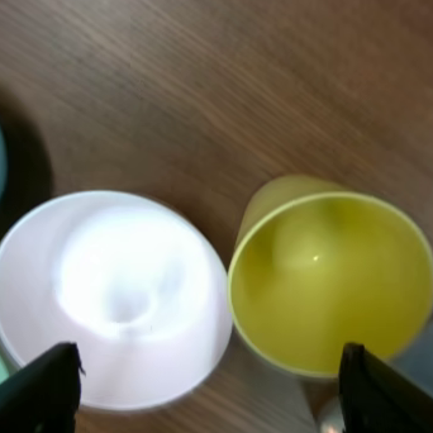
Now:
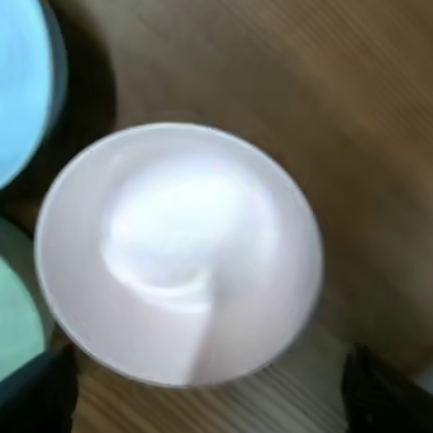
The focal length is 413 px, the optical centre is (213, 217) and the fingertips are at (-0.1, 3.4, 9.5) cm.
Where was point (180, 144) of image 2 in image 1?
[103, 203]
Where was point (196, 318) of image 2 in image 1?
[152, 345]
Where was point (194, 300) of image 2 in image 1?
[146, 329]
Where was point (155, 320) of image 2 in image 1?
[116, 354]
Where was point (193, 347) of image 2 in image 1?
[154, 371]
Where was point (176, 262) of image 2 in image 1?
[125, 299]
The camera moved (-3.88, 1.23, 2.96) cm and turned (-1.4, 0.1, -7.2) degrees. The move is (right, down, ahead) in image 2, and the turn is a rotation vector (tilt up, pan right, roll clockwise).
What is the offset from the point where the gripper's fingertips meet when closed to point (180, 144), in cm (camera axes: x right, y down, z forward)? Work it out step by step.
Same point in image 1: (103, 203)
Lens distortion: small
With the camera's turn undone = (103, 203) rotated by (1.4, -0.1, 7.2) degrees = (105, 179)
Disparity in x = 105 − 180 = -75 px
Pixels from centre = 105 − 213 = -108 px
Depth = (focal length × move right − pixels from centre × move ahead) ÷ disparity = (413 × (-3.88) − (-108) × 2.96) ÷ (-75) = (-1602.44 − (-319.68)) ÷ (-75) = -1282.76 ÷ (-75) = 17.1 cm
Right of the camera = (x − centre x) × depth ÷ focal length = (180 − 213) × 17.1 ÷ 413 = -1.4 cm
Down from the camera = (y − centre y) × depth ÷ focal length = (144 − 217) × 17.1 ÷ 413 = -3.0 cm
Offset = (right, down, depth) − fingertips = (-1.4, -3.0, 17.1) − (-0.1, 3.4, 9.5) = (-1.3, -6.4, 7.6) cm
Would closing now pinch that exact spot? no
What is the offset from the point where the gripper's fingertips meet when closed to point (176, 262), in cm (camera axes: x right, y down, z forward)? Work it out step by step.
Same point in image 1: (125, 299)
Lens distortion: small
With the camera's turn undone = (125, 299) rotated by (1.4, -0.1, 7.2) degrees = (116, 277)
Disparity in x = 116 − 176 = -60 px
Pixels from centre = 116 − 213 = -97 px
Depth = (focal length × move right − pixels from centre × move ahead) ÷ disparity = (413 × (-3.88) − (-97) × 2.96) ÷ (-60) = (-1602.44 − (-287.12)) ÷ (-60) = -1315.32 ÷ (-60) = 21.9 cm
Right of the camera = (x − centre x) × depth ÷ focal length = (176 − 213) × 21.9 ÷ 413 = -2.0 cm
Down from the camera = (y − centre y) × depth ÷ focal length = (262 − 217) × 21.9 ÷ 413 = 2.4 cm
Offset = (right, down, depth) − fingertips = (-2.0, 2.4, 21.9) − (-0.1, 3.4, 9.5) = (-1.9, -1.0, 12.4) cm
Would closing now pinch that exact spot? no
